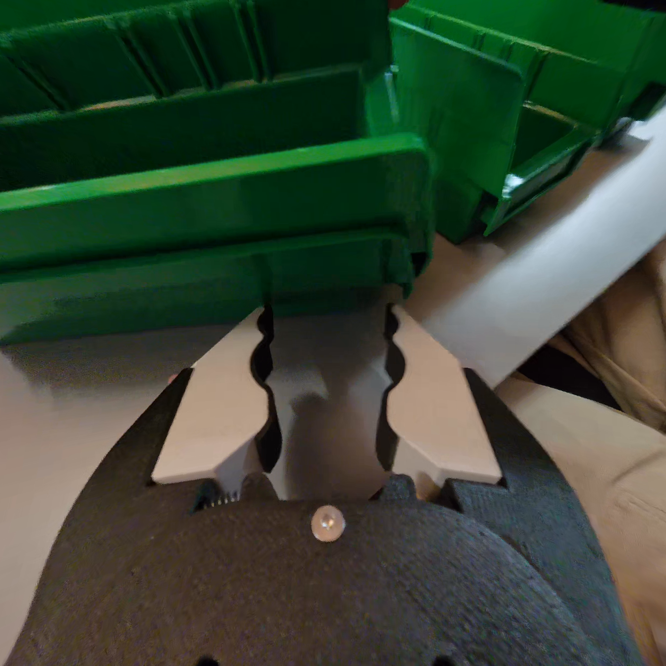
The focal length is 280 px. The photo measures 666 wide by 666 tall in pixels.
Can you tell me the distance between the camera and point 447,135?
15.6 cm

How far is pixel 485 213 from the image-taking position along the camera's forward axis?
174 mm

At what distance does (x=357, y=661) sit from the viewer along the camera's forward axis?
1.44 inches

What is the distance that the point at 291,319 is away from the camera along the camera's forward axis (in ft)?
0.616

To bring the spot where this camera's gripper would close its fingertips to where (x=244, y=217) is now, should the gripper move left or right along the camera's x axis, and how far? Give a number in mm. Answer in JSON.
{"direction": "left", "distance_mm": 28}

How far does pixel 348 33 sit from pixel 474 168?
0.088 m

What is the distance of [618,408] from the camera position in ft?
1.087

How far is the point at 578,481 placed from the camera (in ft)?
0.707

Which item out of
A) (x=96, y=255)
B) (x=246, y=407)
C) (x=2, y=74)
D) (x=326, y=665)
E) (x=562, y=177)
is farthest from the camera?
(x=562, y=177)

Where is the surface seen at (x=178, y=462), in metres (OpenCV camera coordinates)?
(-0.035, 0.030, 0.064)

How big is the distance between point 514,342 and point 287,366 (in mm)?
139

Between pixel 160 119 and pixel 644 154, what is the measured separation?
366 millimetres

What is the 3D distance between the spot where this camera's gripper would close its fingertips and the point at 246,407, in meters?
0.086

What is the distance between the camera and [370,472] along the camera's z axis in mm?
143

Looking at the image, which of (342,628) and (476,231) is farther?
(476,231)

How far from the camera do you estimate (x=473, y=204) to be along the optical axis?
16.9 centimetres

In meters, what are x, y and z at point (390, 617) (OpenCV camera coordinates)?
(0.008, 0.041, 0.040)

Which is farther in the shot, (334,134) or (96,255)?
(334,134)

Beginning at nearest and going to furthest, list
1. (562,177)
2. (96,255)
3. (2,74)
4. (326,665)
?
(326,665) < (96,255) < (2,74) < (562,177)

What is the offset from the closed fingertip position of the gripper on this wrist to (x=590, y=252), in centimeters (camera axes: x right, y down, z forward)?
(17.9, -4.2, 4.2)

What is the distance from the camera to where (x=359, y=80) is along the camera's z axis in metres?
0.136

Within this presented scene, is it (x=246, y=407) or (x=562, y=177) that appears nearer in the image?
(x=246, y=407)

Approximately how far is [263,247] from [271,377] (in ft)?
0.306

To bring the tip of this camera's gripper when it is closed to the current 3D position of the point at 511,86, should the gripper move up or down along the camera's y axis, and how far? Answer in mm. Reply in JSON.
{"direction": "up", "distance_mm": 88}

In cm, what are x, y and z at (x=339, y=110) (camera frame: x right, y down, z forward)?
(0.4, -11.7, 14.7)

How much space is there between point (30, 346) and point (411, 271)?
255 millimetres

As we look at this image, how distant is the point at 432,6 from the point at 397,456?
306mm
